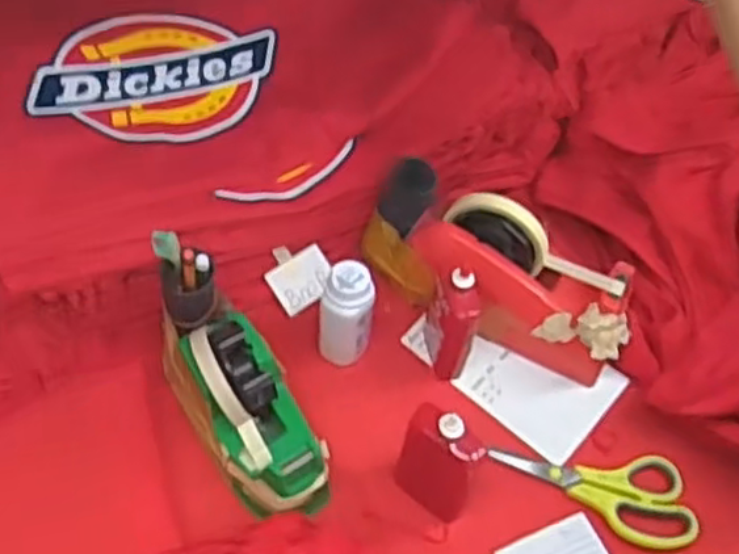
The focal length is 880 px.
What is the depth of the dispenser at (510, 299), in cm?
73.2
